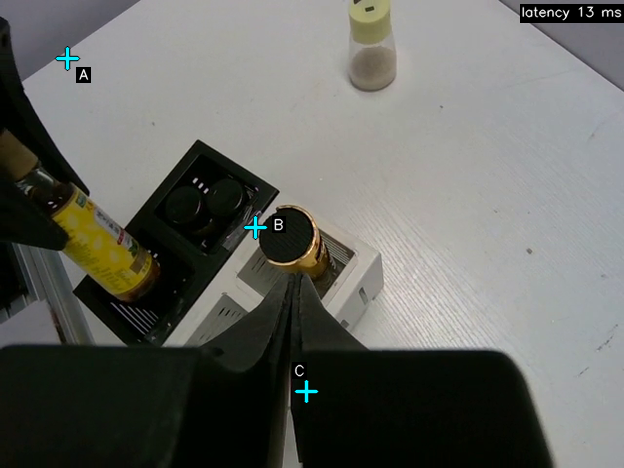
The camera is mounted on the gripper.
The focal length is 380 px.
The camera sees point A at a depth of 647 millimeters.
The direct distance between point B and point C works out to 312 millimeters.
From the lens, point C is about 32 millimeters away.
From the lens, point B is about 339 millimeters away.
